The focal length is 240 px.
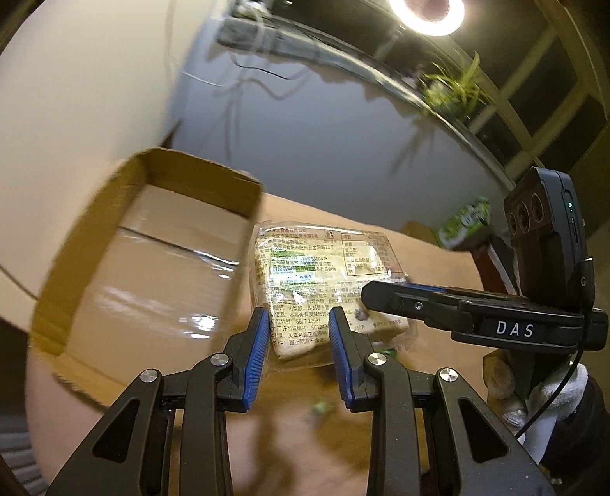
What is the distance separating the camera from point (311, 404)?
21.5 cm

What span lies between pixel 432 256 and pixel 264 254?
1.381 ft

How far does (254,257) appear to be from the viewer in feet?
0.49

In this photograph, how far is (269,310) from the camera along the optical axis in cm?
12.9

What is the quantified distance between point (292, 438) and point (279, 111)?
710mm

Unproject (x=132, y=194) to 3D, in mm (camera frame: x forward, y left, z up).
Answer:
(236, 214, 67)

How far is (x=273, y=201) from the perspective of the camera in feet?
1.15

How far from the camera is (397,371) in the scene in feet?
0.23

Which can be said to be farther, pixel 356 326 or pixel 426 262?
pixel 426 262

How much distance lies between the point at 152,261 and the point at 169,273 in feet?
0.08

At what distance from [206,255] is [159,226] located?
6.9 centimetres

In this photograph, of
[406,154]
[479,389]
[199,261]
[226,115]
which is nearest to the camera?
[199,261]

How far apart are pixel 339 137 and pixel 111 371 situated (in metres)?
0.74

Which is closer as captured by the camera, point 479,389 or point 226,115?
point 479,389

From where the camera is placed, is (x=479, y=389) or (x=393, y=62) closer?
(x=479, y=389)

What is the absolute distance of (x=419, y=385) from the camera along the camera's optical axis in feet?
0.22

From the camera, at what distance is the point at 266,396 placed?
7.95 inches

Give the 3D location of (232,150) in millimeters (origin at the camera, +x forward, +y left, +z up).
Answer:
(694, 231, 312)

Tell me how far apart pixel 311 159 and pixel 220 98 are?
0.35 m

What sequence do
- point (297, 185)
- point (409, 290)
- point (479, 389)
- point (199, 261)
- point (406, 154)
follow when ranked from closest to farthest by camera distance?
1. point (409, 290)
2. point (199, 261)
3. point (479, 389)
4. point (406, 154)
5. point (297, 185)

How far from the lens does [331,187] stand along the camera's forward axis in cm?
83.0

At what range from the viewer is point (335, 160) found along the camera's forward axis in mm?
736

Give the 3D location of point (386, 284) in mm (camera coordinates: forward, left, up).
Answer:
(141, -50, -22)
